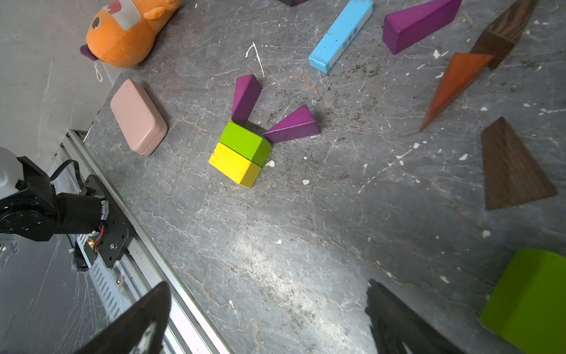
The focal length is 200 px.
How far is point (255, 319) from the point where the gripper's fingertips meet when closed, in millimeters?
161

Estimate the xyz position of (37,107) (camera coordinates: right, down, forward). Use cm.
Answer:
(-55.5, -15.3, 46.6)

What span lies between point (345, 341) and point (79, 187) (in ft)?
1.705

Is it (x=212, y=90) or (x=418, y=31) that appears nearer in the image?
(x=418, y=31)

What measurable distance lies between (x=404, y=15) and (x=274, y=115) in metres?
0.165

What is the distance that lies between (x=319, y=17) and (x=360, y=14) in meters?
0.063

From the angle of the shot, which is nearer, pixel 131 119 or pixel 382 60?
pixel 382 60

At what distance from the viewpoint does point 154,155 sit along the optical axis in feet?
1.169

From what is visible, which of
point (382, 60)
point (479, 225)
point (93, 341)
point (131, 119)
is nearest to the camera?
point (93, 341)

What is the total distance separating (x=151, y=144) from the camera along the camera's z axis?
0.344 metres

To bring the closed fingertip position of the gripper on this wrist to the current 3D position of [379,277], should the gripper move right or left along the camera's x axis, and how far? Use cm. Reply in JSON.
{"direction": "right", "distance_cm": 9.9}

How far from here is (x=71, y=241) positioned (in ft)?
1.295

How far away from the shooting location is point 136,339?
0.071 metres

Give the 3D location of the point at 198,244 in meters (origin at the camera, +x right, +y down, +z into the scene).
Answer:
(-0.102, 0.086, 0.275)

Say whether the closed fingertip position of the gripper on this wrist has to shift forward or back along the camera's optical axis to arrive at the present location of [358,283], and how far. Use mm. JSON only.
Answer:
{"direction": "forward", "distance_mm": 95}

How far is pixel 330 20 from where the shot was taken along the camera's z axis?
0.877ft

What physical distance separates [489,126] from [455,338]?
0.533 feet

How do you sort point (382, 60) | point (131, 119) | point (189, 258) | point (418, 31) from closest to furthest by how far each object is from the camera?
point (418, 31)
point (382, 60)
point (189, 258)
point (131, 119)

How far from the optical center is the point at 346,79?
0.787ft

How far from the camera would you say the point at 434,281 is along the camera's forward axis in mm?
169

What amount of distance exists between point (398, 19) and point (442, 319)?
0.259 metres

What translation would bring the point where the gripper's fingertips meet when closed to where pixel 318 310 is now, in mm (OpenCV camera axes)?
(46, 74, 103)

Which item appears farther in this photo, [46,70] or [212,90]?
[46,70]

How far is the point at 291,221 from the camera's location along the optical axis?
0.230 metres

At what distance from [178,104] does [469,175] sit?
0.408 m

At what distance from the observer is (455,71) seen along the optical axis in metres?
0.169

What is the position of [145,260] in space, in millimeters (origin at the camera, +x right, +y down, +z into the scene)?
(-197, 121, 308)
